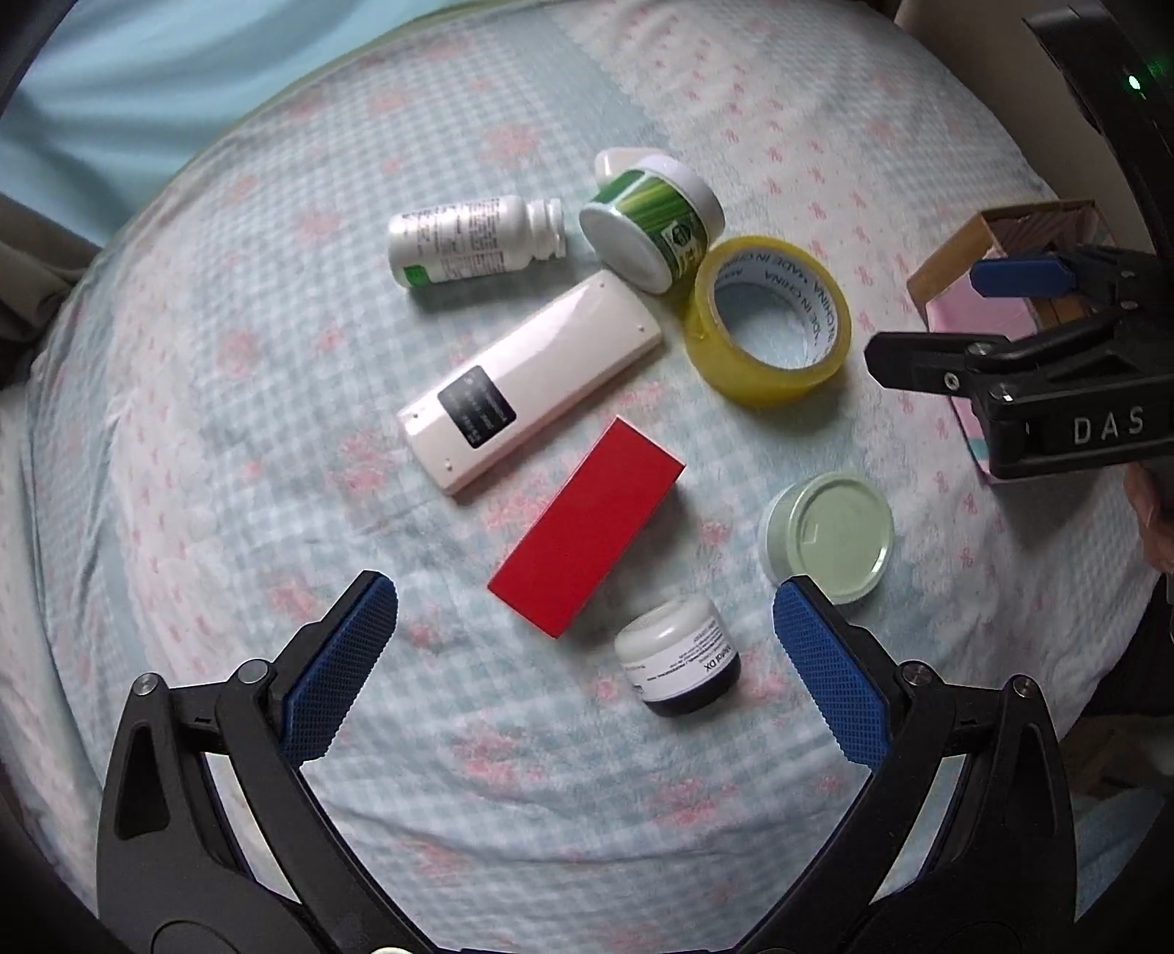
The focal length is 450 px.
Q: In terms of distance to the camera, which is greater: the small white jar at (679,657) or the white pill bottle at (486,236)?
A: the white pill bottle
